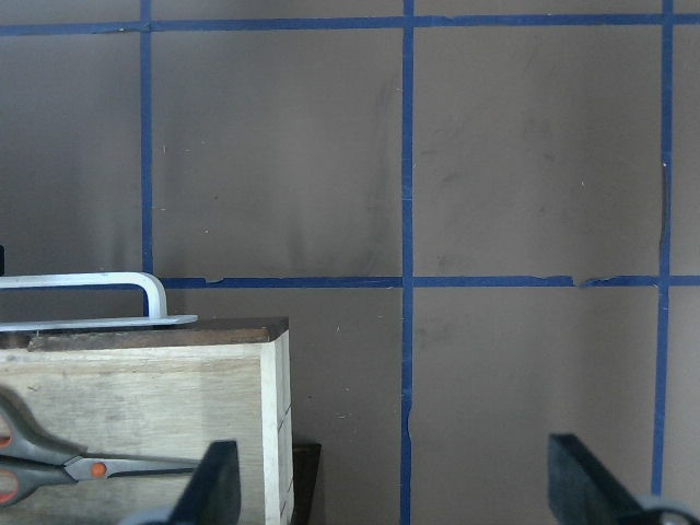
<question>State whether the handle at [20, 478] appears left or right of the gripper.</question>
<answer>left</answer>
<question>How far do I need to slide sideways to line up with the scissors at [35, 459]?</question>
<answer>23.9 centimeters to the left</answer>
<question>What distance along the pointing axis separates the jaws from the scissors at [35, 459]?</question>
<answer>roughly 18.7 centimeters</answer>
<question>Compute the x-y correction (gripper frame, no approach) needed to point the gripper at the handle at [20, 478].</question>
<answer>24.9 centimeters to the left / 11.4 centimeters down</answer>
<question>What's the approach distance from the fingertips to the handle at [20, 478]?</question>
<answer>roughly 18.4 centimeters</answer>
